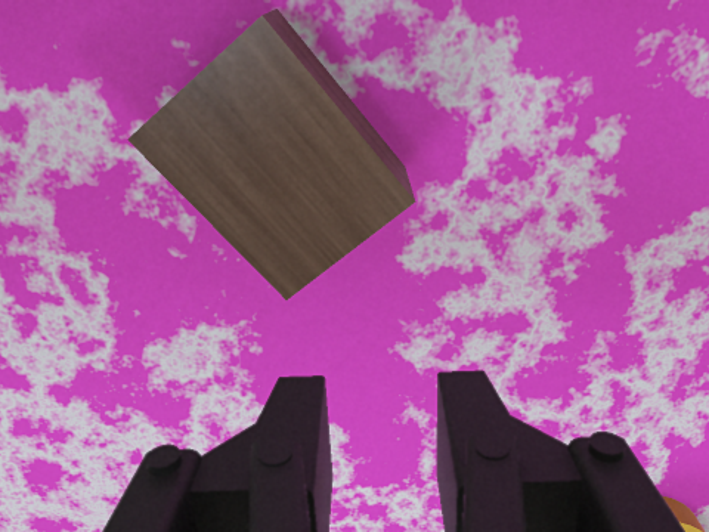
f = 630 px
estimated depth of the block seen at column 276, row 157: 17.7 cm
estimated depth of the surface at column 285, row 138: 17.5 cm
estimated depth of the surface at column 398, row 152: 21.5 cm
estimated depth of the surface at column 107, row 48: 20.1 cm
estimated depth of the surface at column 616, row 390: 25.7 cm
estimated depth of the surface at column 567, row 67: 20.4 cm
